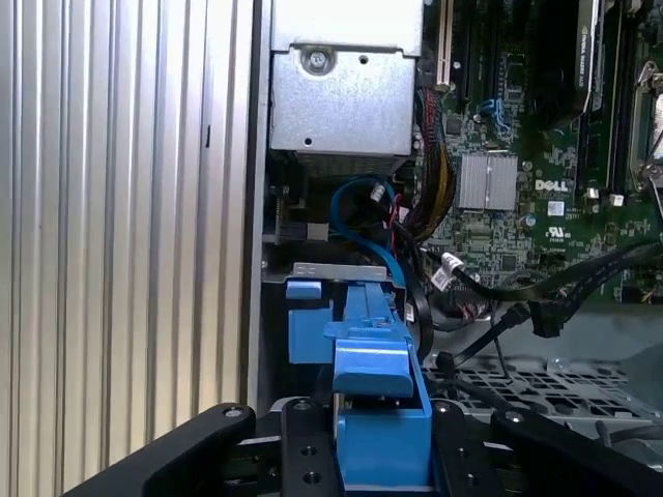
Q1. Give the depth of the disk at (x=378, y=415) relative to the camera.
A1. 4.0 in

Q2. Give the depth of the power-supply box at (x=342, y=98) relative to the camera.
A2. 7.0 in

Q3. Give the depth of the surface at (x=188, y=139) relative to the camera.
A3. 13.5 in

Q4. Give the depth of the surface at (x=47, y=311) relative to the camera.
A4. 13.6 in

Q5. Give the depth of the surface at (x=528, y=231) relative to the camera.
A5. 12.8 in

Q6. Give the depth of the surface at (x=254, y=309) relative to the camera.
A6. 7.1 in

